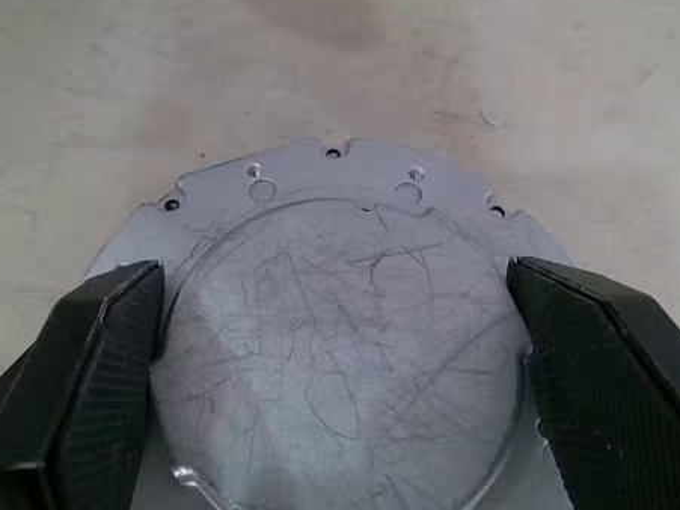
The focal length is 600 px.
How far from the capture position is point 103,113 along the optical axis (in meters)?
0.15

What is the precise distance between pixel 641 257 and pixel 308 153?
8.5 cm

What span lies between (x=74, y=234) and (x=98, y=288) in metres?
0.06

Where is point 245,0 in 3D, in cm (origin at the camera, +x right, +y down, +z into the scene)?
(-2.8, -7.5, 16.9)

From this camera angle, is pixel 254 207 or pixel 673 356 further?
pixel 254 207

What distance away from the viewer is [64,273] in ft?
0.42

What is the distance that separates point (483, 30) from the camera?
0.567ft

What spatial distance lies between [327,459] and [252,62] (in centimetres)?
11.3

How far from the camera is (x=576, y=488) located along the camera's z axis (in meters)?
0.08

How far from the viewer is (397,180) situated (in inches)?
4.48

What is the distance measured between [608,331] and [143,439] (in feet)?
0.21

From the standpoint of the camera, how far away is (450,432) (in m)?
0.09

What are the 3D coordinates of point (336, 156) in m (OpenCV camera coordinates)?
(-0.001, -0.020, 0.119)

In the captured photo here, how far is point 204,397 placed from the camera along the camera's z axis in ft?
0.29

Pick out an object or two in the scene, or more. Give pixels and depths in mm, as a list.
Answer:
- motor housing (312,172): 113 mm

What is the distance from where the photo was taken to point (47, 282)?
0.421 ft

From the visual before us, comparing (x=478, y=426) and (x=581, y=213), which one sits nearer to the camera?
(x=478, y=426)

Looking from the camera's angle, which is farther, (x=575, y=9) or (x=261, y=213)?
(x=575, y=9)
